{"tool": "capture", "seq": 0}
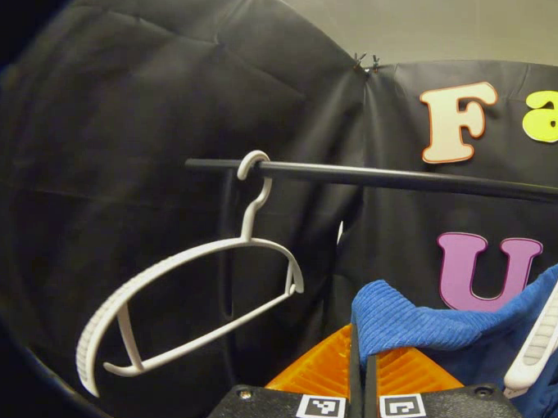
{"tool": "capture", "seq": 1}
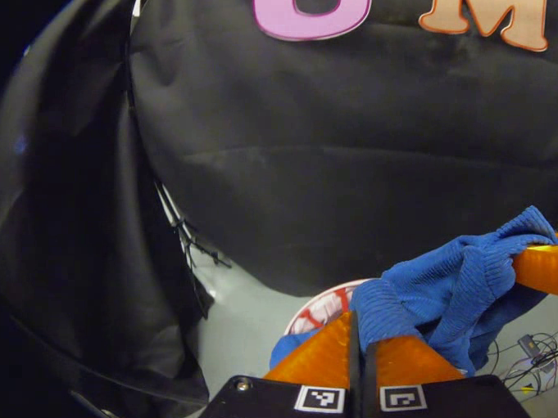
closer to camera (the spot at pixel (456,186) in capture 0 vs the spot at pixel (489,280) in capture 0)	the spot at pixel (456,186) in capture 0
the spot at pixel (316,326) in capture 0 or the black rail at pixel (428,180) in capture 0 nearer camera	the black rail at pixel (428,180) in capture 0
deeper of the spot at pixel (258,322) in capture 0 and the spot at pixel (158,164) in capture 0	the spot at pixel (258,322) in capture 0
